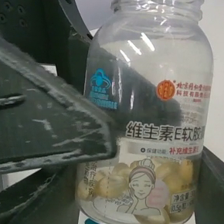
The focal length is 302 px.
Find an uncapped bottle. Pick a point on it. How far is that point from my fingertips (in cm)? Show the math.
Where the fingertips would meet: at (138, 148), depth ~ 14.9 cm
Uncapped bottle: at (150, 80), depth ~ 10.1 cm
Ahead = object depth - fingertip depth = 10.1 - 14.9 = -4.8 cm
Right of the fingertips ~ 0.5 cm
Down from the fingertips ~ -2.9 cm
Straight-line distance = sqrt(ahead**2 + right**2 + down**2) = sqrt((-4.8)**2 + 0.5**2 + (-2.9)**2) = 5.6 cm
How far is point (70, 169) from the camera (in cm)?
11.4
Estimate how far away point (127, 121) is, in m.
0.102
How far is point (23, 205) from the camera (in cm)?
7.5
